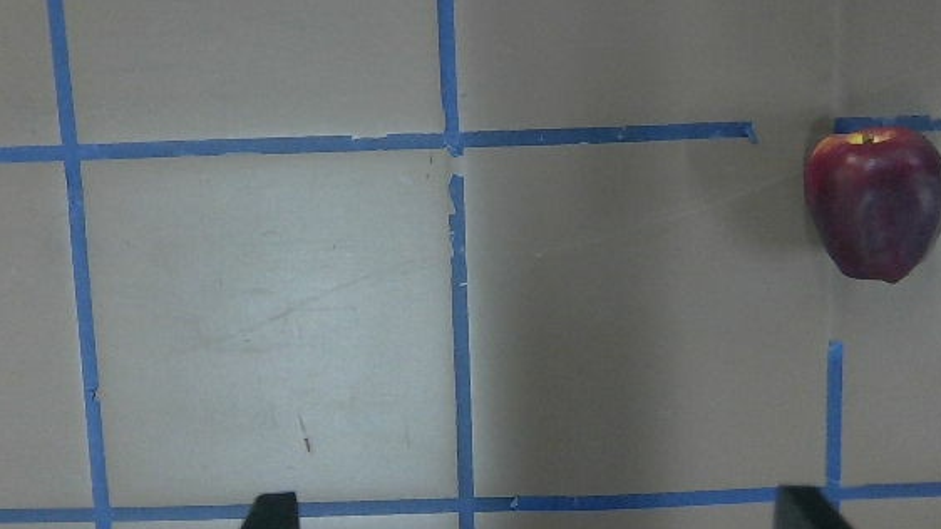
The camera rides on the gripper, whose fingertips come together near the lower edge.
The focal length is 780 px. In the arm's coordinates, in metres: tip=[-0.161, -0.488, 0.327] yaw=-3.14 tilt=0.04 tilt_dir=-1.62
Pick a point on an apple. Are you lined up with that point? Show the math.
Apple: pixel (878, 186)
Where the gripper would land: (494, 281)
Error right in the picture ~ 0.207 m
Error up in the picture ~ 0.057 m
Picture right, in the arm's axes = (cos(yaw), sin(yaw)) = (cos(-3.14), sin(-3.14)) = (-1.000, -0.002)
Picture up, in the arm's axes = (-sin(yaw), cos(yaw)) = (0.002, -1.000)
Move = error right * picture right + error up * picture up = 0.207 * (-1.000, -0.002) + 0.057 * (0.002, -1.000) = (-0.207, -0.057) m
Target = tip + move = (-0.161, -0.488) + (-0.207, -0.057) = (-0.368, -0.545) m
Distance to move = sqrt((-0.207)**2 + (-0.057)**2) = 0.215 m
Lined up (within 0.02 m)? 0.215 >= 0.02, so no
